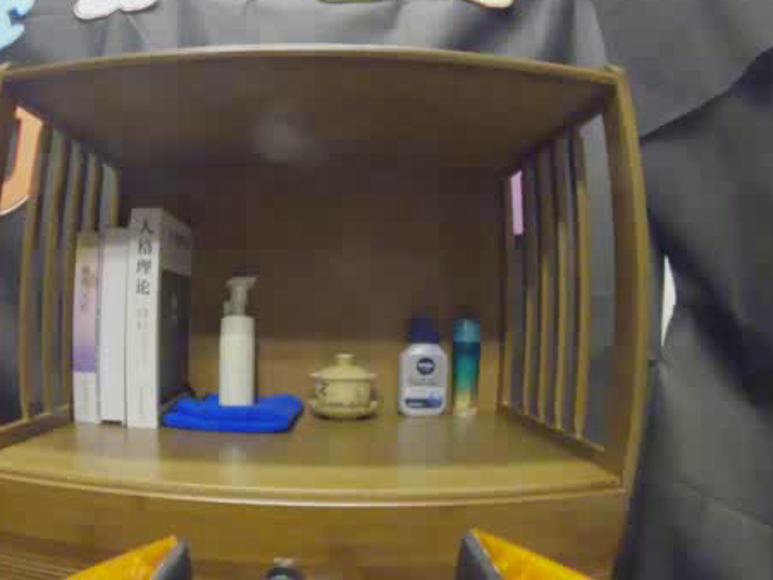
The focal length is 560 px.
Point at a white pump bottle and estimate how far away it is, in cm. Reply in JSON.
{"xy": [238, 345], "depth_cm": 67.7}
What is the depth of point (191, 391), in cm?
70.8
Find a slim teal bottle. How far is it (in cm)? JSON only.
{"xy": [465, 364], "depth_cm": 69.8}
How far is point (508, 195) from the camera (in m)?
0.687
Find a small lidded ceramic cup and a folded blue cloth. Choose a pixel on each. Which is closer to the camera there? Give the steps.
Small lidded ceramic cup: at (345, 384), depth ~ 64.6 cm
Folded blue cloth: at (216, 417), depth ~ 57.7 cm
Depths: 57.7 < 64.6
Closer to the camera: folded blue cloth
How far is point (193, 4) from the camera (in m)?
1.063
